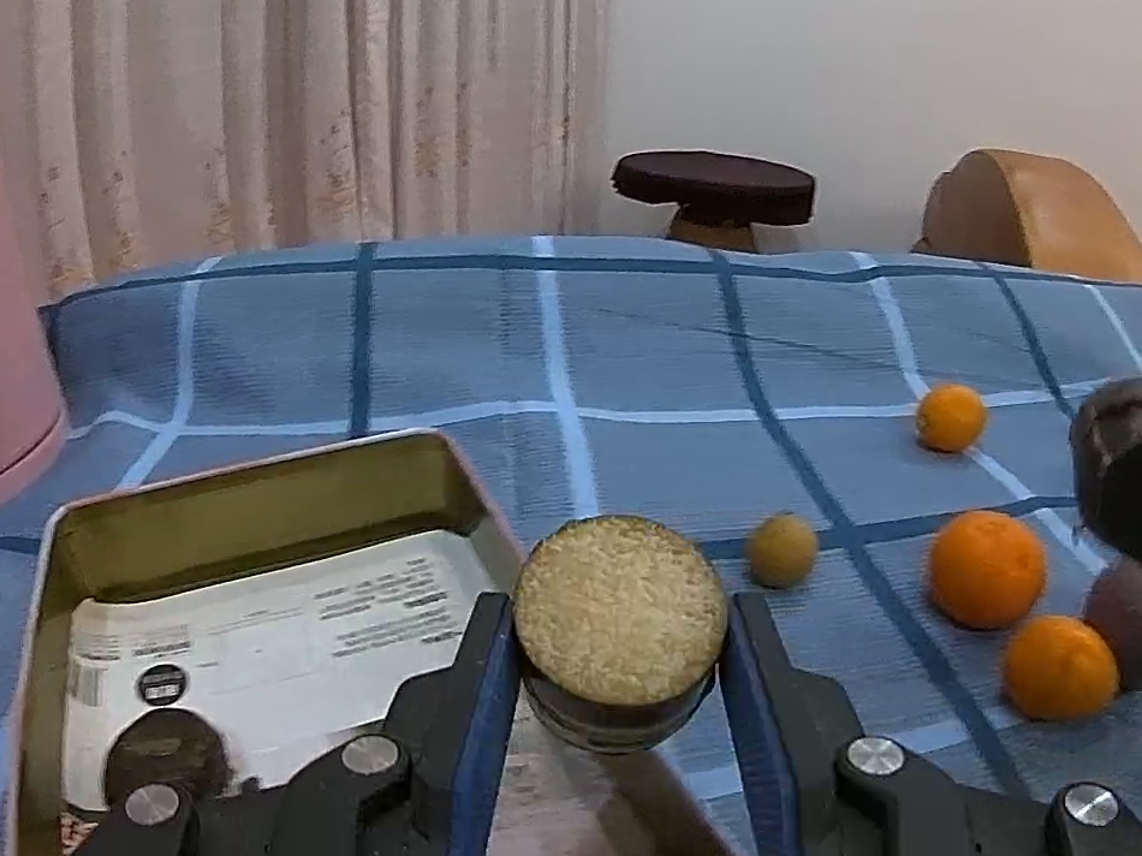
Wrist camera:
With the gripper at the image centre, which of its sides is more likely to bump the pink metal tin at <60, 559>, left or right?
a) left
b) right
a)
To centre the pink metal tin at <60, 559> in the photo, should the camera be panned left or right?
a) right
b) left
b)
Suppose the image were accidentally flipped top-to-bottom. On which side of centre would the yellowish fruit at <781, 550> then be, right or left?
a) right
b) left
a)
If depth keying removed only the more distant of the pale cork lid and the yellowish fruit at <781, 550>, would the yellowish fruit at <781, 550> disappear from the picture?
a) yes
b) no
a)
